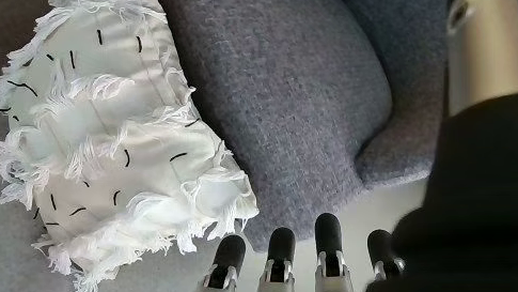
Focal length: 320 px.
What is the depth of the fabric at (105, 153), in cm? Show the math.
True span ≈ 34.4 cm
Edges: (39, 20), (154, 250)
Span in the image = √((154 − 39)² + (250 − 20)²) = 257 px
Distance = focal length × true span / span in the image = 320 × 34.4 / 257 = 42.8 cm
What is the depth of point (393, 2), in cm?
83.3
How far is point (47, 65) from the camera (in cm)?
41.4
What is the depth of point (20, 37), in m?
0.65
